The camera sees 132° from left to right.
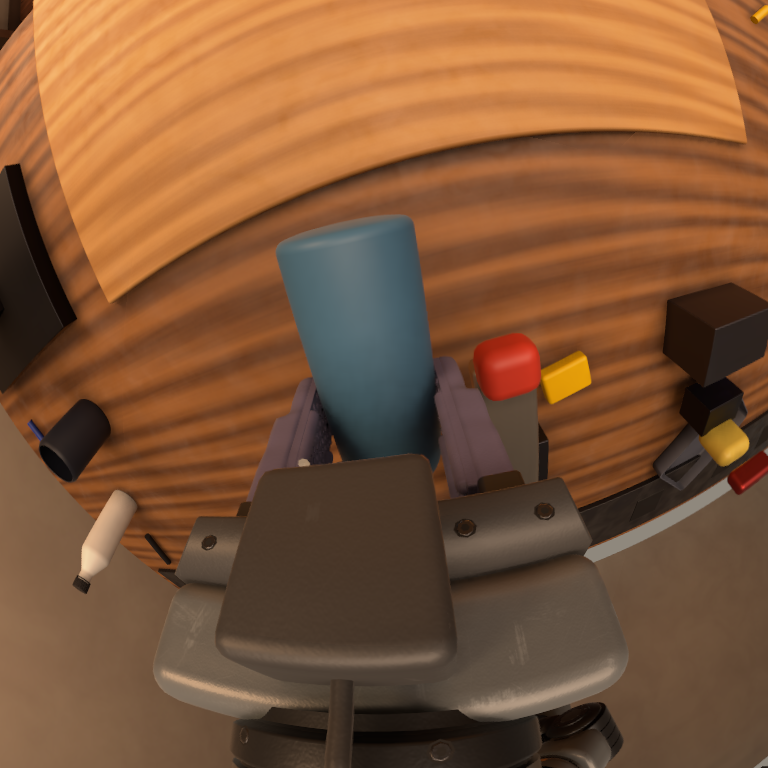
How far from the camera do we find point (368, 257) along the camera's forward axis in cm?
9.6

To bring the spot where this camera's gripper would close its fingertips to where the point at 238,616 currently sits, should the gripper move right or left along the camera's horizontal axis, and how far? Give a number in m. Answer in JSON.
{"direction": "left", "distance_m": 0.017}

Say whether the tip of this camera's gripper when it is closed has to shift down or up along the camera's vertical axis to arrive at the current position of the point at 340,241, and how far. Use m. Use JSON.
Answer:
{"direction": "up", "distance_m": 0.046}

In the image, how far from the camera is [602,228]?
0.882 ft

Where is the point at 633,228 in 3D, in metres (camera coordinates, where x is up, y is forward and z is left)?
(0.169, 0.264, -0.272)

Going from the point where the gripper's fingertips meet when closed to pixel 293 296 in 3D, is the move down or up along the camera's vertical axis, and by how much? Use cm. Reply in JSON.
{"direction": "up", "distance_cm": 3.4}

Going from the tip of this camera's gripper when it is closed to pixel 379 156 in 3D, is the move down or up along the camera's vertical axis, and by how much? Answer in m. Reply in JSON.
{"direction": "up", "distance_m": 0.192}

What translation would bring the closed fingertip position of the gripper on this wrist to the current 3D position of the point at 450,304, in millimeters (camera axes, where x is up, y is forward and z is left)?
(82, 160, -67)

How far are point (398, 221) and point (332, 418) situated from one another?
8.1 cm

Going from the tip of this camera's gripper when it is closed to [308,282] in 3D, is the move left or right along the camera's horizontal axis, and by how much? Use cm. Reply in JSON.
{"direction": "left", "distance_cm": 2.2}

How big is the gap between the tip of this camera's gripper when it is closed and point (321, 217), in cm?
19.8

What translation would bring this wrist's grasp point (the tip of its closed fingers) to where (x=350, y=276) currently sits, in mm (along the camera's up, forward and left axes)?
(36, -60, 8)

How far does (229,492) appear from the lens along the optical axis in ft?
1.536

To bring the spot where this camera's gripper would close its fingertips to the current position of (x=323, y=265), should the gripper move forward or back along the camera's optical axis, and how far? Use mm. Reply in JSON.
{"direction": "back", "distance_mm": 62}

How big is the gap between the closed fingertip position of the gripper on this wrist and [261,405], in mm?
265

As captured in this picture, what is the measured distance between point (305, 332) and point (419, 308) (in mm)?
42

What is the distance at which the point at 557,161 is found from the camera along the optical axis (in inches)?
9.33

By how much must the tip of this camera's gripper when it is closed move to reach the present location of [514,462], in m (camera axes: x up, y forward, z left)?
(-0.067, 0.122, -0.119)

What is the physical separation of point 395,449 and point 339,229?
8.7 centimetres

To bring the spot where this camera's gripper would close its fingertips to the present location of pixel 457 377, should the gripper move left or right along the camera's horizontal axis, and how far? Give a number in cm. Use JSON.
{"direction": "right", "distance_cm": 3.1}
